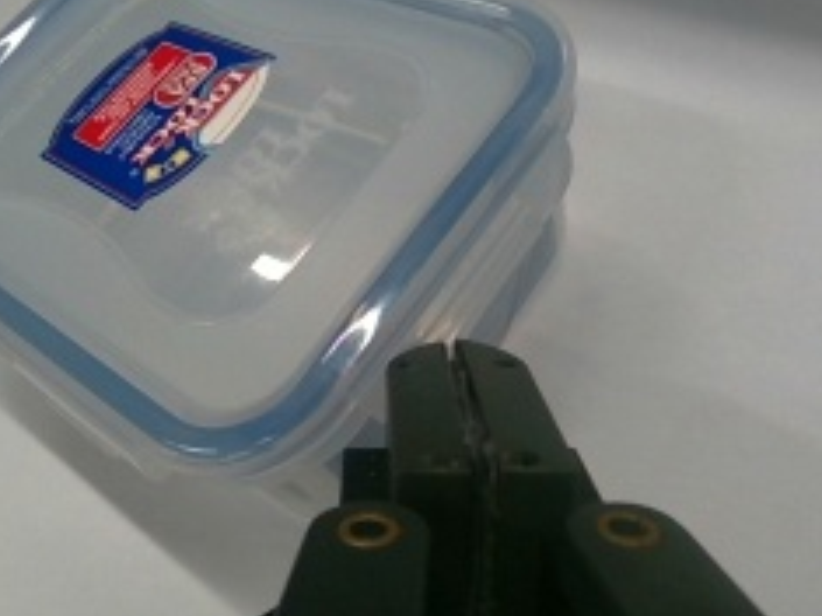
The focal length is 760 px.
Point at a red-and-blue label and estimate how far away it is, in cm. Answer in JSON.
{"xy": [162, 106], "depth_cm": 13.6}
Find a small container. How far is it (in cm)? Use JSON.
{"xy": [215, 197], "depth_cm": 12.4}
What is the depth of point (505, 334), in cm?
15.6
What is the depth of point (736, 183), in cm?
15.7
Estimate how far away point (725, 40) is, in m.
0.175
